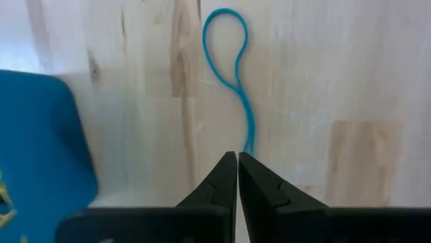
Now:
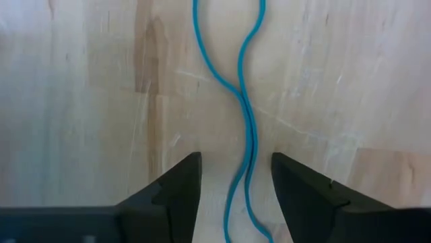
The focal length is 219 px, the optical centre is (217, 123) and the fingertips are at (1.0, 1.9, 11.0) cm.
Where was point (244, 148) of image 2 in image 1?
[246, 127]
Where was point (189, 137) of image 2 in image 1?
[210, 123]
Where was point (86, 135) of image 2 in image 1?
[147, 128]
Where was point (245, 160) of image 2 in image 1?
[248, 135]
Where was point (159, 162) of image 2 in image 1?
[192, 142]
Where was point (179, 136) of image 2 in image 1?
[203, 122]
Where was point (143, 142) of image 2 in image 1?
[180, 129]
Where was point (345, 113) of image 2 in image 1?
[317, 97]
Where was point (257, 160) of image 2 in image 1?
[257, 136]
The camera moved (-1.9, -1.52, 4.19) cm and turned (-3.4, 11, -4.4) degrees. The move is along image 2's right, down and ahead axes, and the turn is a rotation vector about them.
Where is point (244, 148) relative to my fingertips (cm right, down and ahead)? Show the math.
Same point in image 1: (246, 127)
Lens distortion: small
Without the rotation = (246, 127) rotated by (3.4, -11, 4.4) degrees = (204, 115)
Parallax in x = 204 - 244 = -40 px
Pixels from centre = 204 - 217 = -13 px
Depth = (focal length * move right - pixels from centre * move ahead) / parallax = (219 * (-1.9) - (-13) * 4.19) / (-40) = (-416.1 - (-54.47)) / (-40) = -361.63 / (-40) = 9.0 cm
Right of the camera = (x - centre x) * depth / focal length = (244 - 217) * 9.0 / 219 = 1.1 cm
Down from the camera = (y - centre y) * depth / focal length = (148 - 123) * 9.0 / 219 = 1.0 cm
From the fingertips = (right, down, depth) - fingertips = (1.1, 1.0, 9.0) - (1.0, 1.9, 11.0) = (0.1, -0.9, -2.0) cm
Is that point where the fingertips would close? maybe
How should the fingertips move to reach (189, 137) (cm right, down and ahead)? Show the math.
Same point in image 1: (210, 123)
Lens distortion: small
Without the rotation = (210, 123) rotated by (3.4, -11, 4.4) degrees = (168, 108)
Parallax in y = 108 - 137 = -29 px
Pixels from centre = 108 - 123 = -15 px
Depth = (focal length * move down - pixels from centre * move ahead) / parallax = (219 * (-1.52) - (-15) * 4.19) / (-29) = (-332.88 - (-62.85)) / (-29) = -270.03 / (-29) = 9.3 cm
Right of the camera = (x - centre x) * depth / focal length = (189 - 217) * 9.3 / 219 = -1.2 cm
Down from the camera = (y - centre y) * depth / focal length = (137 - 123) * 9.3 / 219 = 0.6 cm
From the fingertips = (right, down, depth) - fingertips = (-1.2, 0.6, 9.3) - (1.0, 1.9, 11.0) = (-2.2, -1.3, -1.7) cm
Is that point where the fingertips would close? no
